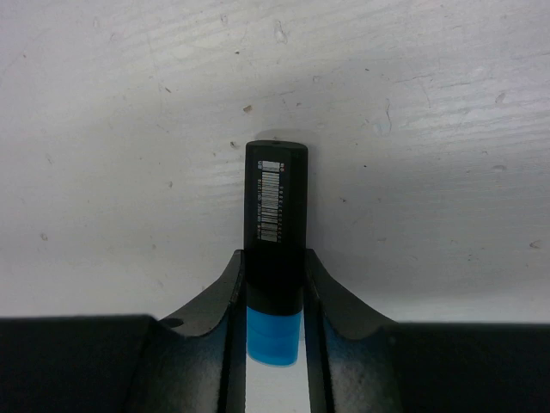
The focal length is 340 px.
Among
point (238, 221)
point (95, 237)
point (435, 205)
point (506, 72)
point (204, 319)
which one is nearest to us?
point (204, 319)

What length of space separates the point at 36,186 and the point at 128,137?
2.45 inches

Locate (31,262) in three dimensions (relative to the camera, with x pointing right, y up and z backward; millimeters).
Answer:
(-141, -29, -188)

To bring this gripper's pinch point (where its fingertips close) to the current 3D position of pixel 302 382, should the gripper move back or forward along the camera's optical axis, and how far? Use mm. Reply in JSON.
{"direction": "forward", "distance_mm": 34}

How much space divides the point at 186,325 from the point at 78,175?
0.393ft

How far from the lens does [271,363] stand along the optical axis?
0.157m

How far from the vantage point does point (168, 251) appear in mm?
165

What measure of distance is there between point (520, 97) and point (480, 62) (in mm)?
18

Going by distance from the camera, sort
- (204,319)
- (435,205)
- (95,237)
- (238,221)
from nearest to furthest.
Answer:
(204,319)
(435,205)
(238,221)
(95,237)

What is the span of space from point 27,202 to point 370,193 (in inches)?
6.67

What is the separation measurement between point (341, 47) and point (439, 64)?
0.108 feet

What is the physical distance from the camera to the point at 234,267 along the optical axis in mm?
127

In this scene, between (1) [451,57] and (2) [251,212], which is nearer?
(1) [451,57]

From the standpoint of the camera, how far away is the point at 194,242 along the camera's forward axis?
0.160m

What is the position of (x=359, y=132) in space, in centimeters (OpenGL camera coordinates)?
(2.9, 2.9, -12.5)

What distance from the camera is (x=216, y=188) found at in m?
0.146

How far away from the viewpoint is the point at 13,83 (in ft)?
0.475

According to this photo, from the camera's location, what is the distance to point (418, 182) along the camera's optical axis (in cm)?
12.8

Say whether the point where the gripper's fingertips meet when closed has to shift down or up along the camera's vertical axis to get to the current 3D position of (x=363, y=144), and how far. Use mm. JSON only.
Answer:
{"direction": "up", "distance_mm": 43}

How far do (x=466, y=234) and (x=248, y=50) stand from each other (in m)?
0.109

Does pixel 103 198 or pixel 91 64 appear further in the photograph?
pixel 103 198

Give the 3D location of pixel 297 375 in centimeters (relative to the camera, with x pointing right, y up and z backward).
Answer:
(0.9, -8.9, -18.2)

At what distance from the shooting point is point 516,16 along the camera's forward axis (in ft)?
0.335

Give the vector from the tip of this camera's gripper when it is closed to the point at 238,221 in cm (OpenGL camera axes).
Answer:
(-1.8, 1.4, -0.1)

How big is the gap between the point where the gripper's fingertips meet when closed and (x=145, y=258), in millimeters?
71

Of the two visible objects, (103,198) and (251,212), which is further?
(103,198)

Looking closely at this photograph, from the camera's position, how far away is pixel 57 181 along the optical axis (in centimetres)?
16.2
